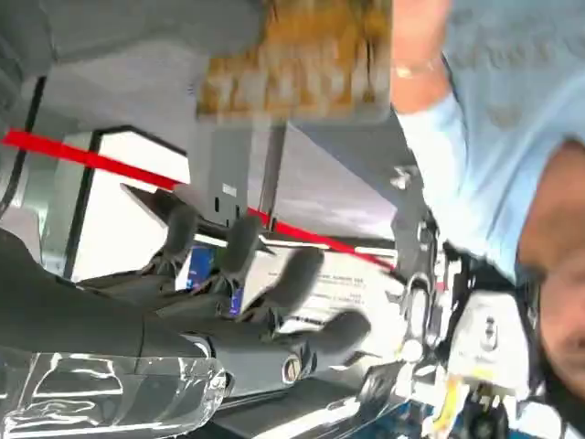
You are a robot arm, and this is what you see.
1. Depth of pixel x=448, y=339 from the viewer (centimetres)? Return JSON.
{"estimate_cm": 145.1}
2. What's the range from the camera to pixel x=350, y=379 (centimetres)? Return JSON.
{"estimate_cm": 431.1}
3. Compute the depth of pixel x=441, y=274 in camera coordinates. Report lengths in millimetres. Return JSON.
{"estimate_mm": 1617}
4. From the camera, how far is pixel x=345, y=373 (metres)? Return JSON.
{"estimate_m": 4.349}
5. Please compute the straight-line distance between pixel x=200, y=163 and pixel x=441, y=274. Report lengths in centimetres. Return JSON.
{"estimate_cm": 105.4}
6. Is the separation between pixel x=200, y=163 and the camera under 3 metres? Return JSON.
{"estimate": true}
